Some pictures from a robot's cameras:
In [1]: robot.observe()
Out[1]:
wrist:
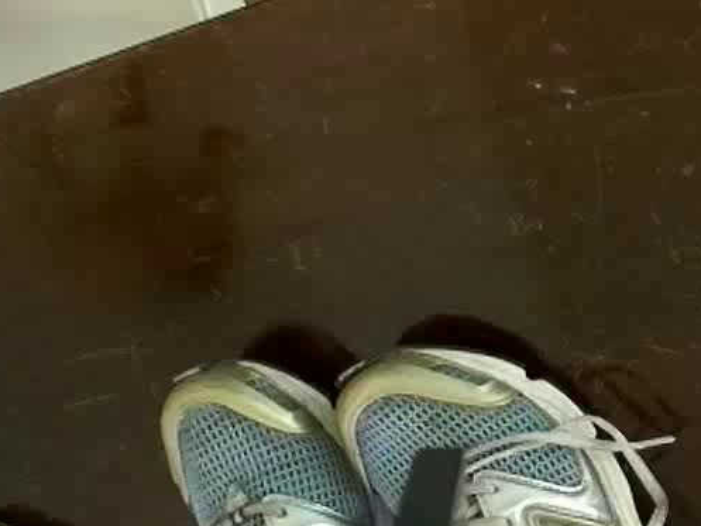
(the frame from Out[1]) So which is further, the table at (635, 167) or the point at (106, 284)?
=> point at (106, 284)
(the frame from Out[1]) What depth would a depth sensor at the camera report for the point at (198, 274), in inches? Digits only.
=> 23.1
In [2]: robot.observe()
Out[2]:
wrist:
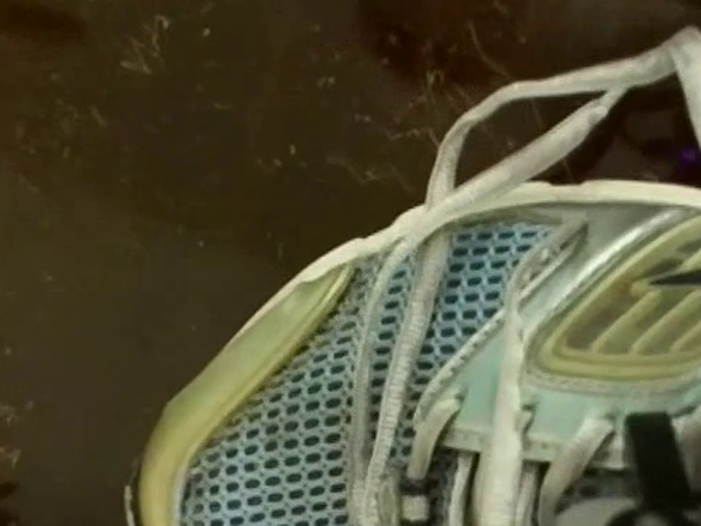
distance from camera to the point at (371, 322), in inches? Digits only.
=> 8.6
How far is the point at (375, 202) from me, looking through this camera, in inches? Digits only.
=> 10.5
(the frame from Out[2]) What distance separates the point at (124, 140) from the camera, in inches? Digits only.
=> 11.4
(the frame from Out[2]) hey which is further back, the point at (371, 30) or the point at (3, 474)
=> point at (3, 474)
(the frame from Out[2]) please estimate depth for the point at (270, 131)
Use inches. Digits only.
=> 10.8
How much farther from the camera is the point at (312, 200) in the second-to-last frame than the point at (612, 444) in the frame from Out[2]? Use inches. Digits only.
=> 15.1
